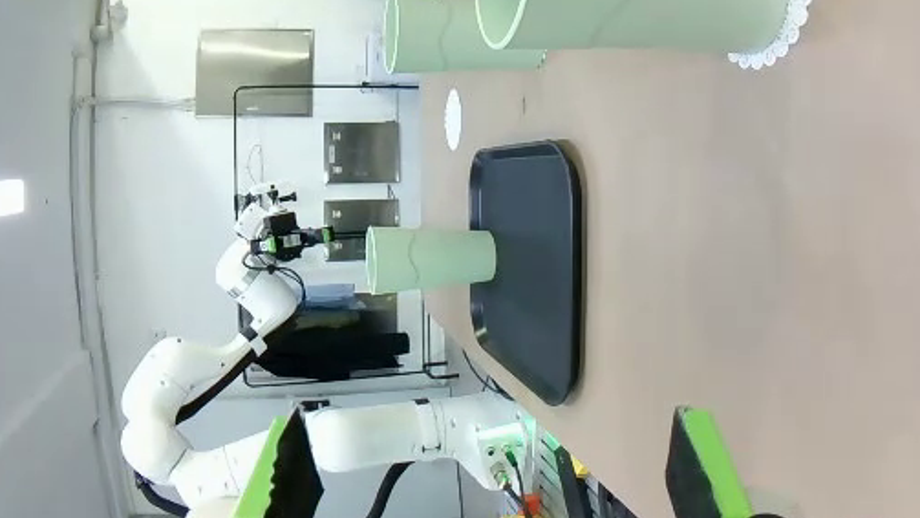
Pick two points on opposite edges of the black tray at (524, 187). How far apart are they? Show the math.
Real size ≈ 26.3 cm
Edge pixels: (524, 145), (527, 387)
Size in the image = √((527 - 524)² + (387 - 145)²) = 242 px
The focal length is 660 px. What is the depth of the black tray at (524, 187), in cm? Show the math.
Depth = focal length · real size / size in the image = 660 · 26.3 / 242 = 71.7 cm
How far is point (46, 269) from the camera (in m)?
3.220
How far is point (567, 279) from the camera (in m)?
0.603
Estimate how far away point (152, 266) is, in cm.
412.7
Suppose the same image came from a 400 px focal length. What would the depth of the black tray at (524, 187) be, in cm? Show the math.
Depth = focal length · real size / size in the image = 400 · 26.3 / 242 = 43.5 cm
